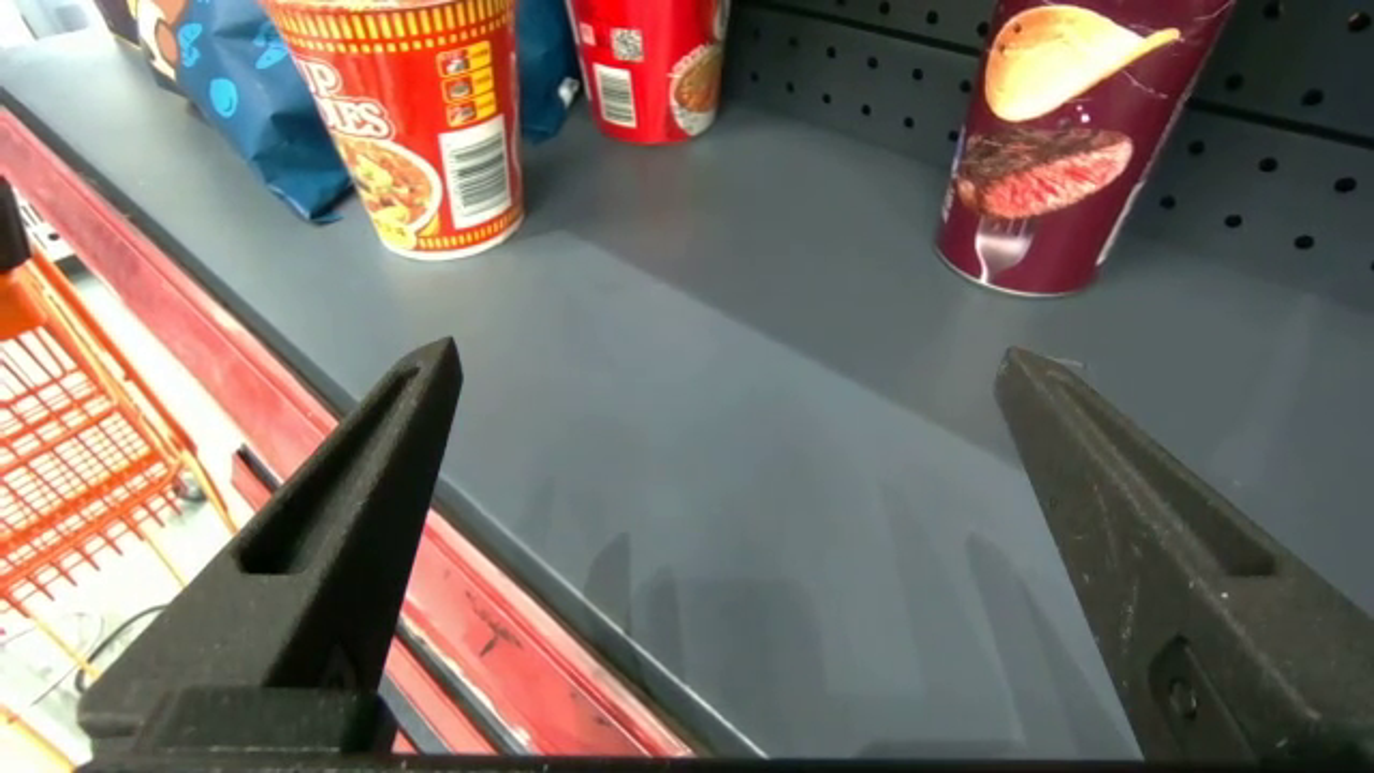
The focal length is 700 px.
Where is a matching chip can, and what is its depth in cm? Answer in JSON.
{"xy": [1089, 67], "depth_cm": 21.9}
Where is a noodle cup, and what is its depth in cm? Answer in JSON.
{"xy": [402, 61], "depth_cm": 22.6}
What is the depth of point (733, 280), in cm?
28.5
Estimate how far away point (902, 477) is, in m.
0.222
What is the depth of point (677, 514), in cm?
21.0
